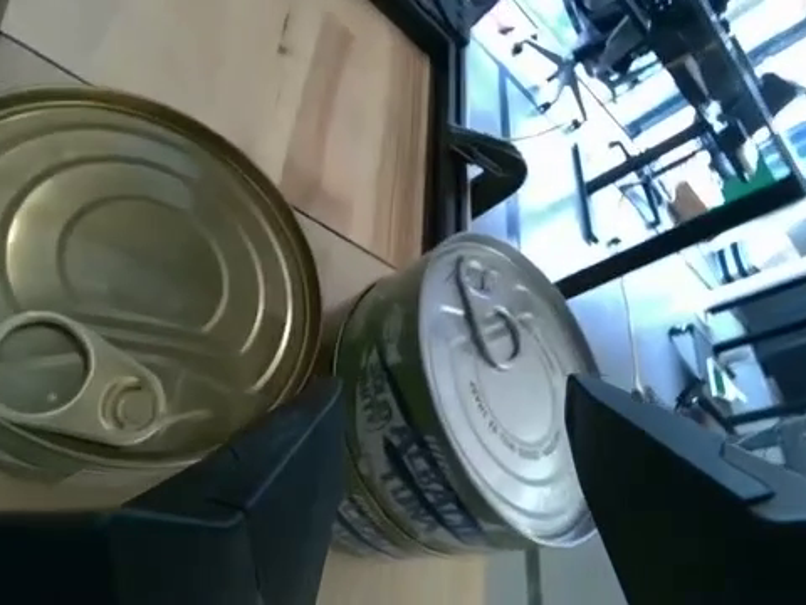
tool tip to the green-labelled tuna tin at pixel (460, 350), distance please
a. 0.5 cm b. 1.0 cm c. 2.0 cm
c. 2.0 cm

